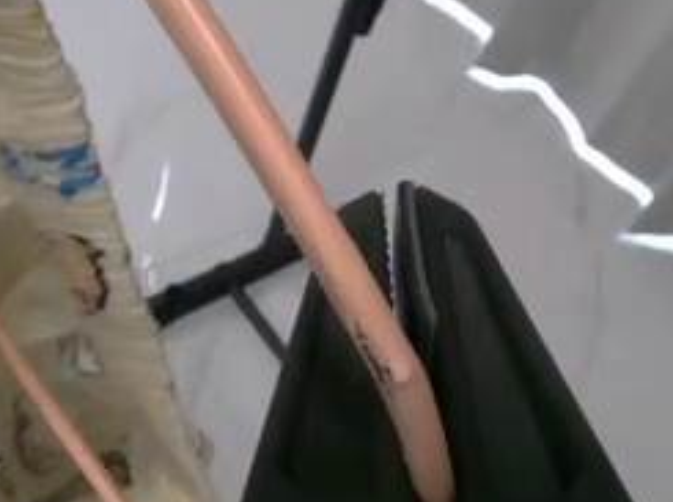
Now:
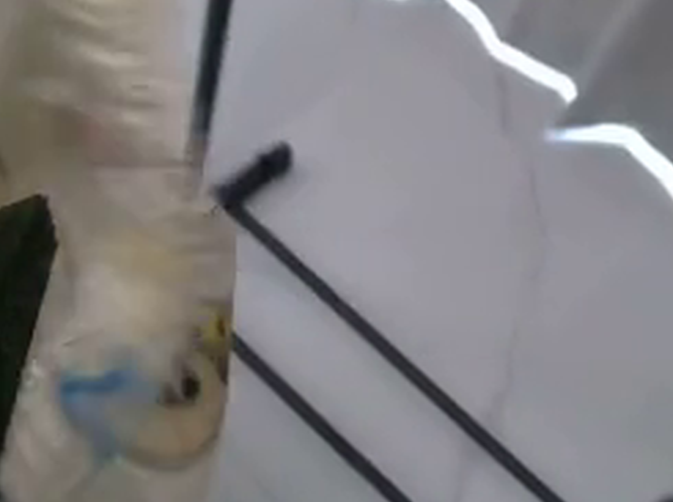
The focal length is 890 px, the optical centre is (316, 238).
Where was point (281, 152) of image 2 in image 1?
[375, 198]
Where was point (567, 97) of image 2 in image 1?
[643, 203]
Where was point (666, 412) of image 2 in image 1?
out of view
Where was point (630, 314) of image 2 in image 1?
out of view
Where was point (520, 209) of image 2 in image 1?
[583, 300]
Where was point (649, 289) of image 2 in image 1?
out of view
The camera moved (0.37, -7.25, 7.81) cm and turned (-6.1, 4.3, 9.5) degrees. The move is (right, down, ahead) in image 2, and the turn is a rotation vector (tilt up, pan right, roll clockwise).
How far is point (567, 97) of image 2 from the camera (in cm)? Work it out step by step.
Same point in image 1: (643, 203)
Lens distortion: small
Corrected for the turn = (643, 203) rotated by (6.1, -4.3, -9.5) degrees = (555, 62)
Shift in y = 62 − 97 = -35 px
Pixels from centre = 62 − 238 = -176 px
Depth = (focal length × move down − pixels from centre × move ahead) / shift = (890 × (-7.25) − (-176) × 7.81) / (-35) = (-6452.5 − (-1374.56)) / (-35) = -5077.94 / (-35) = 145.1 cm
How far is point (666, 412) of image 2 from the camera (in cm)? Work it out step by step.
Same point in image 1: out of view, so can't triangulate
Estimated depth ≈ 122.4 cm
